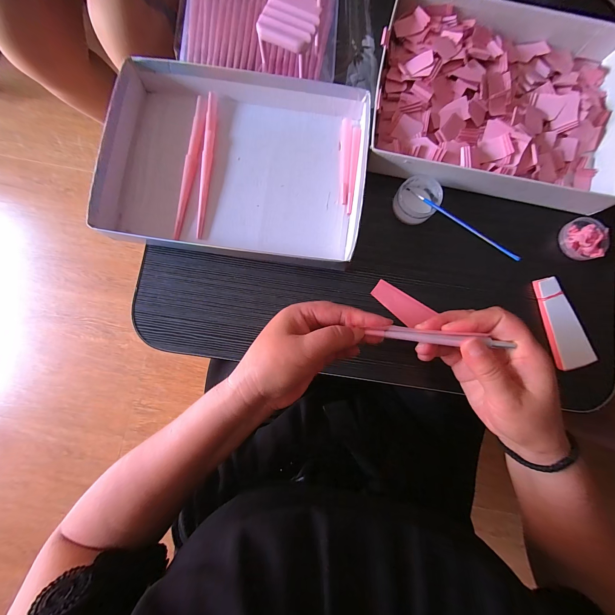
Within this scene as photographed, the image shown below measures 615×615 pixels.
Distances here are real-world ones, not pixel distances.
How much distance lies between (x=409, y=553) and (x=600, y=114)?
1.782 feet

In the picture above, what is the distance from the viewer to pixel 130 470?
9.06 inches

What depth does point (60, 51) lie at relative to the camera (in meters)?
0.449

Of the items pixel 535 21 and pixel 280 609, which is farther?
pixel 535 21

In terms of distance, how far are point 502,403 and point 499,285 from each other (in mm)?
187

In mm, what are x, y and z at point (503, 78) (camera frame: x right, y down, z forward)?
(244, -286, 336)

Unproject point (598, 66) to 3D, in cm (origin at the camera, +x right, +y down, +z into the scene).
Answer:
(39.4, -32.6, 36.4)

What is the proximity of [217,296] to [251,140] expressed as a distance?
0.205m

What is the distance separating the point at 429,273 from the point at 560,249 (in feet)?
0.563

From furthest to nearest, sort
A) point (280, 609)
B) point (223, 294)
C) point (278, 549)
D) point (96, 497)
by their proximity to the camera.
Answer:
point (223, 294) → point (96, 497) → point (278, 549) → point (280, 609)

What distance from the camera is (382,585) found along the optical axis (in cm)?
15.9

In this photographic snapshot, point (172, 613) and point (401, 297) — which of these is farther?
point (401, 297)

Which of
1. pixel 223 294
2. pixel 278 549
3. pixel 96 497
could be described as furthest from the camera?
pixel 223 294

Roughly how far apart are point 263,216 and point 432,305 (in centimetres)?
24.4

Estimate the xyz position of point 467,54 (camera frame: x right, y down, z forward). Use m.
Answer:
(0.194, -0.307, 0.327)

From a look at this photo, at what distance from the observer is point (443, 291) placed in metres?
0.344

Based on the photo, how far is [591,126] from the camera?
0.343m

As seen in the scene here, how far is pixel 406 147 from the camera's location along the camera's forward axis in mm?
326

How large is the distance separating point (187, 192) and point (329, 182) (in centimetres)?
17.7

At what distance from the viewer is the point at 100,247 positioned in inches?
34.77

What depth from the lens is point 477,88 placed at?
325mm

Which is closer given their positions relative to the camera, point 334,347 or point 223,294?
point 334,347

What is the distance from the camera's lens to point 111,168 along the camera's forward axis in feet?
1.037
